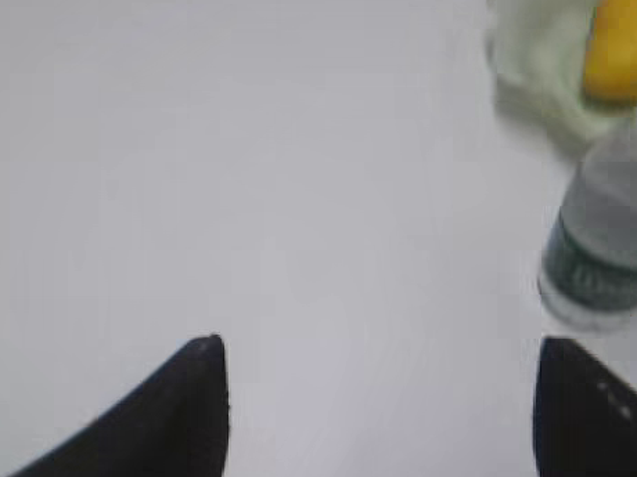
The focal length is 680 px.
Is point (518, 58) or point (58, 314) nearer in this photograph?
point (58, 314)

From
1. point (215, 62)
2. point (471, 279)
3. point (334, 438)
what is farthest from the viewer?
point (215, 62)

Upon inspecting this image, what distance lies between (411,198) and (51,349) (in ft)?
0.737

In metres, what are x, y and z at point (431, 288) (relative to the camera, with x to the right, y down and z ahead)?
(0.065, 0.029, 0.392)

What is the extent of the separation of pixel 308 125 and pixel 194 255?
122 millimetres

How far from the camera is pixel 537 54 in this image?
48.2 centimetres

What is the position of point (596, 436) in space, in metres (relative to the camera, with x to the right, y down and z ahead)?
(0.037, 0.026, 0.091)

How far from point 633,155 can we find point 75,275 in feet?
1.022

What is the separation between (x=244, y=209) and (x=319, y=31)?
173 mm

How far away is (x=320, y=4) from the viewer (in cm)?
53.5

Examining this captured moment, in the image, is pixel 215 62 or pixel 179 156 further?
pixel 215 62

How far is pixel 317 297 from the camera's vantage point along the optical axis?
39.5cm

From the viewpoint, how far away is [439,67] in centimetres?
48.9

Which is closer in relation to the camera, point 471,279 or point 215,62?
point 471,279

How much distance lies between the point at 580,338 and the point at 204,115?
0.286 metres

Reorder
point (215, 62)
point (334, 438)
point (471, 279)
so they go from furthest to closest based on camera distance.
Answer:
point (215, 62), point (471, 279), point (334, 438)

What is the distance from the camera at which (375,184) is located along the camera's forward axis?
0.435 m

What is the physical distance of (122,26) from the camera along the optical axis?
0.535 meters

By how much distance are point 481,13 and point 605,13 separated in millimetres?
100

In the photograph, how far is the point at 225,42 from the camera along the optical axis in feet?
1.699

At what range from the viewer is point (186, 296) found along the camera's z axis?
40.1 cm

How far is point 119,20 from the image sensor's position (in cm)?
54.0

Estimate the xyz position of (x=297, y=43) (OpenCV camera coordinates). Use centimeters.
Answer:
(-1.6, -14.8, 51.3)
